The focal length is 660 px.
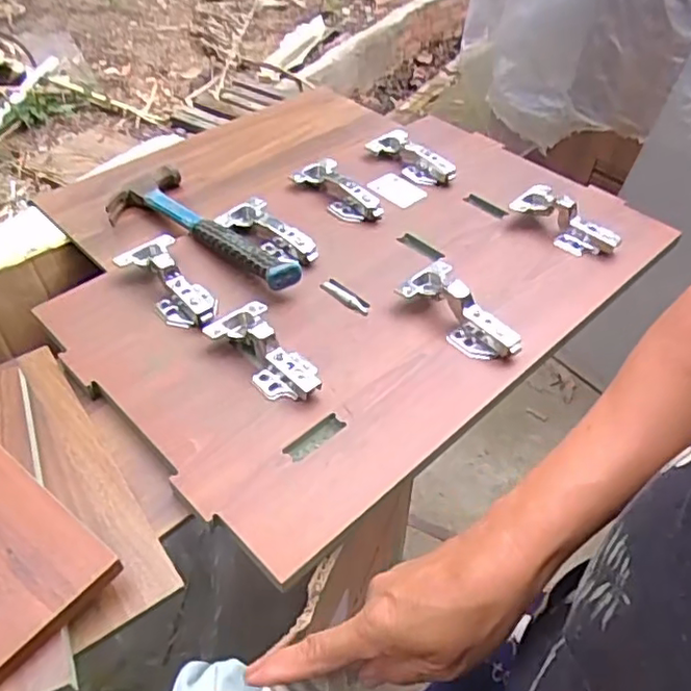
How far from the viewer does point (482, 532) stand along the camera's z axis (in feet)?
1.156

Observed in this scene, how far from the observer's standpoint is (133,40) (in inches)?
82.88

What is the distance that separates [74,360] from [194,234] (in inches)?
7.17

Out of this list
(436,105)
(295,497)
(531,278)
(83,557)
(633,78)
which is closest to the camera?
(83,557)

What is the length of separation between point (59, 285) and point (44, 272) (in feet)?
0.073

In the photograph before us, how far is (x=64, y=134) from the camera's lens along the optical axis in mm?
1775

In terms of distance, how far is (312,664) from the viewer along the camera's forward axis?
351mm

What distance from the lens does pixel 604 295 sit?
2.037 feet

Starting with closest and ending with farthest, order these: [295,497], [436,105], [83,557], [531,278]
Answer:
[83,557] < [295,497] < [531,278] < [436,105]

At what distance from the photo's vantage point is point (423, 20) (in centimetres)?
265.3

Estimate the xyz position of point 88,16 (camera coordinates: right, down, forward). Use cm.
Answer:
(-85.1, -109.3, 217.3)

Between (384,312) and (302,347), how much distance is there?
0.085 metres

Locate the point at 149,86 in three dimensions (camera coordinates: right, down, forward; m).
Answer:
(-0.588, -0.775, 1.964)

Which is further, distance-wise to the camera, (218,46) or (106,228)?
(218,46)

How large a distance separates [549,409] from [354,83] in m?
1.621

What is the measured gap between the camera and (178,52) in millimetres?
2121

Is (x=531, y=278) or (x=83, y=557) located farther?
(x=531, y=278)

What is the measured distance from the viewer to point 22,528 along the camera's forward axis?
1.387ft

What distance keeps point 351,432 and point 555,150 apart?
2.586 ft

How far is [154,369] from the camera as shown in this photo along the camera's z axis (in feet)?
1.789

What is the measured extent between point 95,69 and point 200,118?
0.443m

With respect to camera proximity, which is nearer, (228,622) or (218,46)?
(228,622)

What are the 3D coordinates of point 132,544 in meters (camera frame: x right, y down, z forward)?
(-0.147, 0.138, 0.453)
